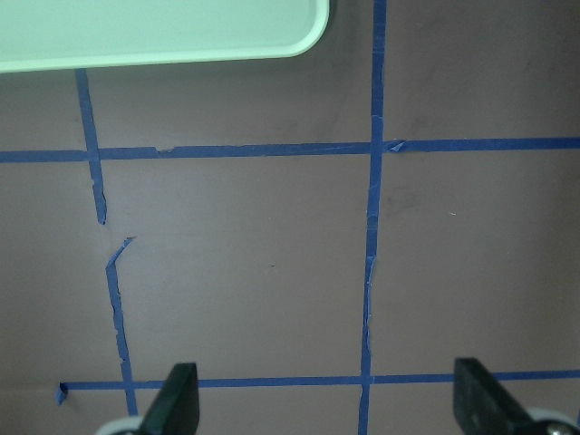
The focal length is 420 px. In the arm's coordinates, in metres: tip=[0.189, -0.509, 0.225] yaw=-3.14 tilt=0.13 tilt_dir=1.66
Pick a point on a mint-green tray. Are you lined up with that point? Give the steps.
Mint-green tray: pixel (45, 33)
Spot straight below the gripper: (303, 223)
Offset right in the image ≈ -0.203 m
Offset up in the image ≈ 0.163 m
Image right, in the arm's axes = (cos(yaw), sin(yaw)) = (cos(-3.14), sin(-3.14)) = (-1.000, -0.002)
Image up, in the arm's axes = (-sin(yaw), cos(yaw)) = (0.002, -1.000)
Move = offset right · image right + offset up · image up = -0.203 · (-1.000, -0.002) + 0.163 · (0.002, -1.000) = (0.203, -0.163) m
New position = tip + move = (0.189, -0.509) + (0.203, -0.163) = (0.392, -0.672) m
Length of the move = √(0.203² + (-0.163)²) = 0.260 m
Lined up (within 0.02 m)? 0.260 ≥ 0.02, so no
